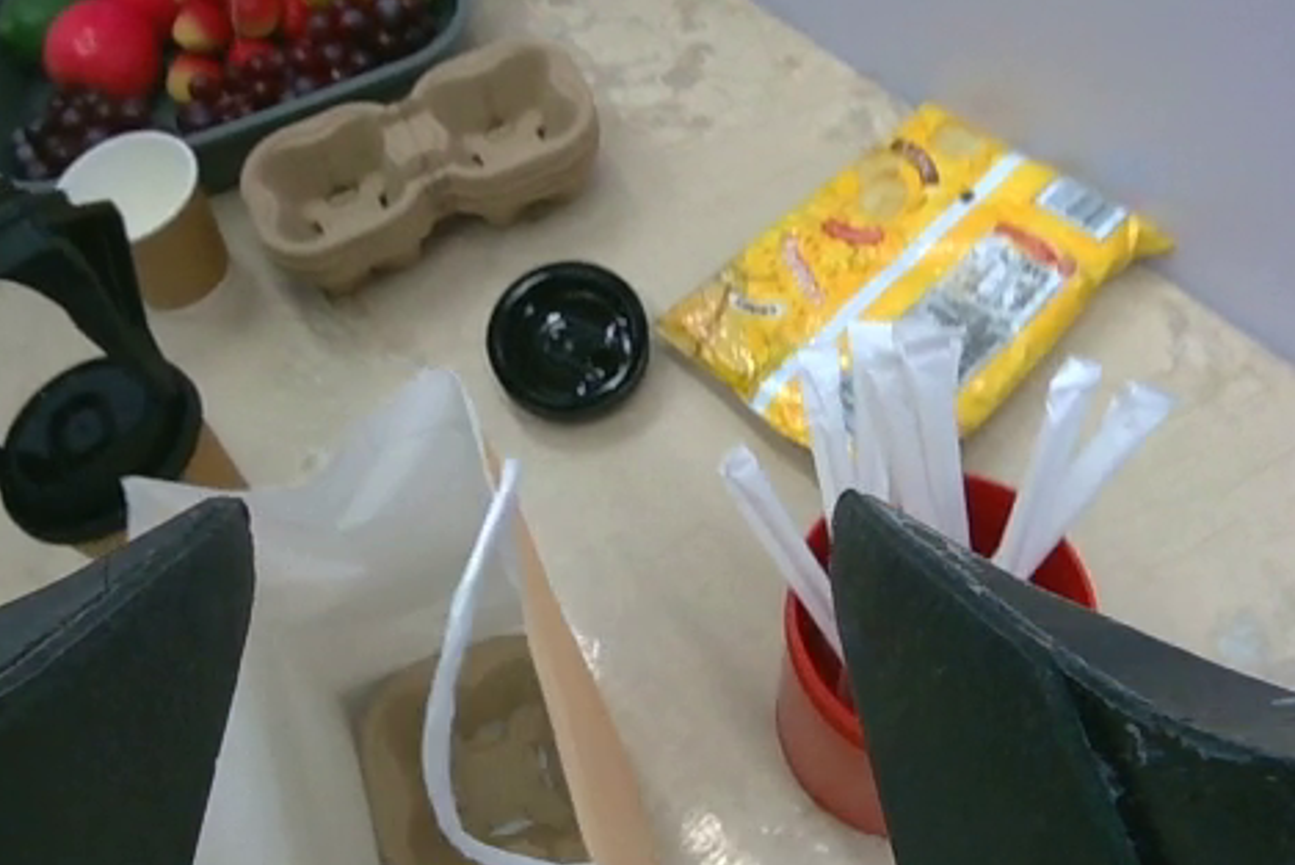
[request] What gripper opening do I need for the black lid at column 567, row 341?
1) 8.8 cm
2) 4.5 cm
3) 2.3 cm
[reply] 1
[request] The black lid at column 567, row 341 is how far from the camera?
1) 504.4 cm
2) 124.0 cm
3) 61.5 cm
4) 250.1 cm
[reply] 3
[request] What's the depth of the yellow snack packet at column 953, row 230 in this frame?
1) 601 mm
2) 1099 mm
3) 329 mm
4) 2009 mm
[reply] 1
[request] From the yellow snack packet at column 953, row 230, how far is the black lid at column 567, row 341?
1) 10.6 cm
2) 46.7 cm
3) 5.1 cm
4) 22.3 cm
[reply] 4
